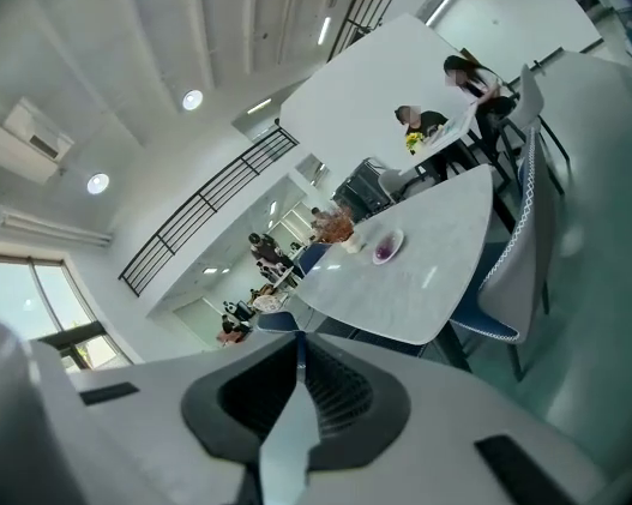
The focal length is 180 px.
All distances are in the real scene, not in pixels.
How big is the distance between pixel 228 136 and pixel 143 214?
10.831ft

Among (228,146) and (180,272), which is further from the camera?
(228,146)

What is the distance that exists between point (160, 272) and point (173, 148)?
3589 millimetres

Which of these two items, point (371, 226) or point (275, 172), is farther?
point (275, 172)

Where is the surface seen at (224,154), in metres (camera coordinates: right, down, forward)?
(-2.577, -2.817, 4.417)

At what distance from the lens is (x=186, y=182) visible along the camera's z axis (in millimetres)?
4048

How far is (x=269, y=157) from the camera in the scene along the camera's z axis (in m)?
4.800

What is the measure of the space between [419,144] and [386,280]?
64.29 inches

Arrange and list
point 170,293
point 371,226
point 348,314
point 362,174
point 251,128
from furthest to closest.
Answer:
point 251,128 → point 170,293 → point 362,174 → point 371,226 → point 348,314

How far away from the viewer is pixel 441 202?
548 mm

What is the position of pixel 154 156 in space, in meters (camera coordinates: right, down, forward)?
(-4.654, -2.790, 3.728)

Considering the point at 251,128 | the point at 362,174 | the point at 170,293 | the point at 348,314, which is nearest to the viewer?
the point at 348,314

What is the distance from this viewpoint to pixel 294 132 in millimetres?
4717

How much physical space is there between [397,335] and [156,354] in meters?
5.388

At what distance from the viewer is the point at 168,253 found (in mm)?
3816

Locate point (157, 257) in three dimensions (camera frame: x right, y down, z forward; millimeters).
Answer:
(-4071, 137, 3724)

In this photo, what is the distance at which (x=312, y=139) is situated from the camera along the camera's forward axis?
176.05 inches

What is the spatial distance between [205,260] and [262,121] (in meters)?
5.442

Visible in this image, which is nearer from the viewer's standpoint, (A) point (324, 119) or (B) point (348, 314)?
(B) point (348, 314)

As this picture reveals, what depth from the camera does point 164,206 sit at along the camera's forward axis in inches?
151.07

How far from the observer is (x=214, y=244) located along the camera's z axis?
427.2 cm

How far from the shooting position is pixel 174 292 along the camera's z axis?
4194mm

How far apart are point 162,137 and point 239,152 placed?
8.324 feet
